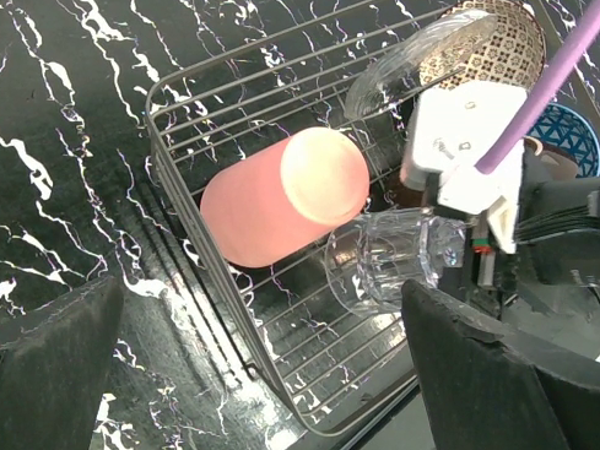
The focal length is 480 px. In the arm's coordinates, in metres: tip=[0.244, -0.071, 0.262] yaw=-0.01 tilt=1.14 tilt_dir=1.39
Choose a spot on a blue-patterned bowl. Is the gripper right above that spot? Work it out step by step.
Blue-patterned bowl: at (558, 126)
Going straight down, the gripper lands at: (154, 323)
Offset right in the image ≈ 0.333 m
Offset up in the image ≈ 0.178 m
Image right, in the arm's axes = (cos(yaw), sin(yaw)) = (cos(-0.01), sin(-0.01)) = (1.000, -0.010)
Image up, in the arm's axes = (-sin(yaw), cos(yaw)) = (0.010, 1.000)
Move = offset right * image right + offset up * image up = 0.333 * (1.000, -0.010) + 0.178 * (0.010, 1.000) = (0.335, 0.175) m
New position = tip + move = (0.244, -0.071) + (0.335, 0.175) = (0.579, 0.104) m
Length of the move = sqrt(0.335^2 + 0.175^2) = 0.378 m
Lined up (within 0.02 m)? 0.378 >= 0.02, so no
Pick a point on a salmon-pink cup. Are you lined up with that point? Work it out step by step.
Salmon-pink cup: at (300, 188)
Going straight down, the gripper lands at: (154, 323)
Offset right in the image ≈ 0.056 m
Offset up in the image ≈ 0.072 m
Image right, in the arm's axes = (cos(yaw), sin(yaw)) = (cos(-0.01), sin(-0.01)) = (1.000, -0.010)
Image up, in the arm's axes = (-sin(yaw), cos(yaw)) = (0.010, 1.000)
Move = offset right * image right + offset up * image up = 0.056 * (1.000, -0.010) + 0.072 * (0.010, 1.000) = (0.057, 0.071) m
New position = tip + move = (0.244, -0.071) + (0.057, 0.071) = (0.301, 0.000) m
Length of the move = sqrt(0.057^2 + 0.071^2) = 0.091 m
Lined up (within 0.02 m)? 0.091 >= 0.02, so no
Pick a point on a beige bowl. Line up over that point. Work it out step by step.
Beige bowl: at (509, 59)
Going straight down, the gripper lands at: (154, 323)
Offset right in the image ≈ 0.296 m
Offset up in the image ≈ 0.245 m
Image right, in the arm's axes = (cos(yaw), sin(yaw)) = (cos(-0.01), sin(-0.01)) = (1.000, -0.010)
Image up, in the arm's axes = (-sin(yaw), cos(yaw)) = (0.010, 1.000)
Move = offset right * image right + offset up * image up = 0.296 * (1.000, -0.010) + 0.245 * (0.010, 1.000) = (0.298, 0.242) m
New position = tip + move = (0.244, -0.071) + (0.298, 0.242) = (0.542, 0.171) m
Length of the move = sqrt(0.298^2 + 0.242^2) = 0.384 m
Lined up to begin with (within 0.02 m)? 0.384 >= 0.02, so no
